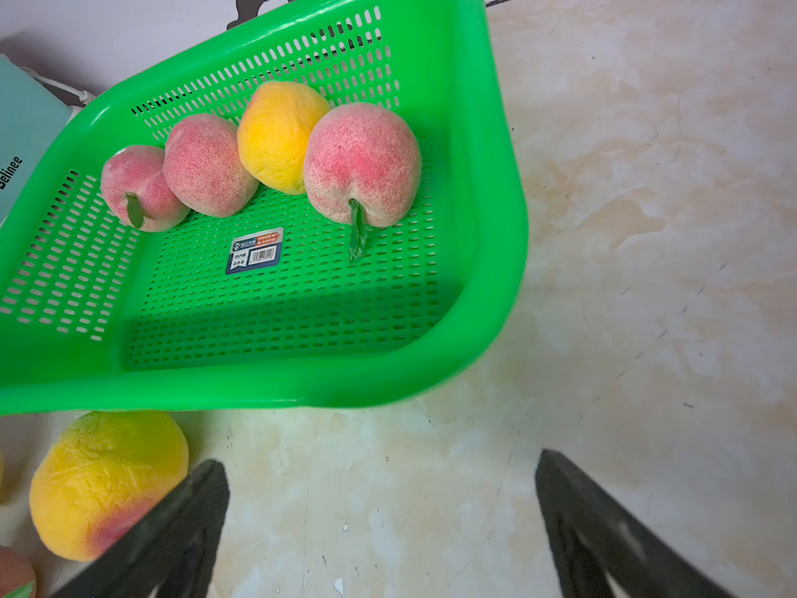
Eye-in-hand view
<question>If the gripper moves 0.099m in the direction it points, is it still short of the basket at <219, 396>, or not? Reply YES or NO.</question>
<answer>NO.</answer>
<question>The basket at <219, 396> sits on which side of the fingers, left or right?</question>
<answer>Left.</answer>
